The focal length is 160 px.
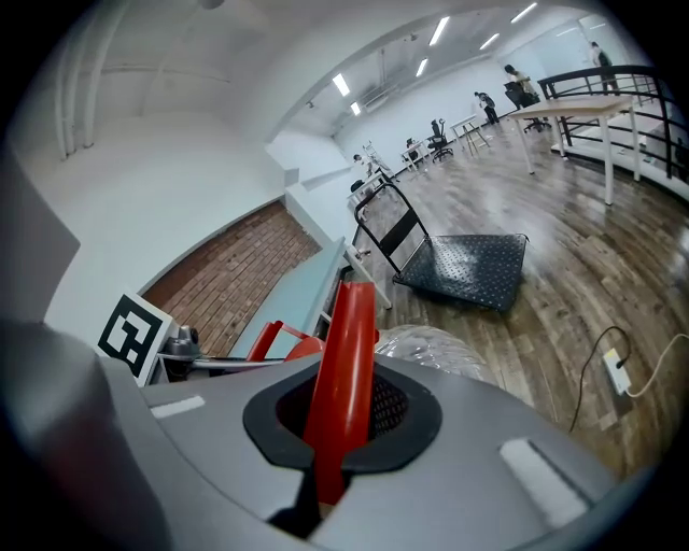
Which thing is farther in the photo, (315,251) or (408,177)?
(408,177)

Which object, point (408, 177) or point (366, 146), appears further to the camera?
point (366, 146)

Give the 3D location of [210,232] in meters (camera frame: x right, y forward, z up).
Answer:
(-1.013, 0.986, 0.295)

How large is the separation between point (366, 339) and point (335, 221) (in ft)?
9.70

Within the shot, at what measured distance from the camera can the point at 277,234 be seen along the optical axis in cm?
168.1

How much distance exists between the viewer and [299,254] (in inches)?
72.17

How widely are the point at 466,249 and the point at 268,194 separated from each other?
197.6 cm

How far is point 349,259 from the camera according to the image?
3.687ft

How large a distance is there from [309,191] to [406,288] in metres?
2.27

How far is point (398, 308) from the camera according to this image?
1.29m

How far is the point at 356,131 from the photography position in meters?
5.25

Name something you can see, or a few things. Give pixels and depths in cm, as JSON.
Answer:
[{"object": "cart", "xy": [464, 270], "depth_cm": 90.3}]

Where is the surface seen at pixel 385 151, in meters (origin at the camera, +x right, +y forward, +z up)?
(1.594, 5.488, 4.848)

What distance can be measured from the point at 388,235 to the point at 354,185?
314.5cm

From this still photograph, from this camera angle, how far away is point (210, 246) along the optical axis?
104.8 cm

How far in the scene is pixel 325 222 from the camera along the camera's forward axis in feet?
7.23

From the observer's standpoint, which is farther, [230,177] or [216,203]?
[230,177]

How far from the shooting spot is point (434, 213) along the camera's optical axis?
197.8 cm
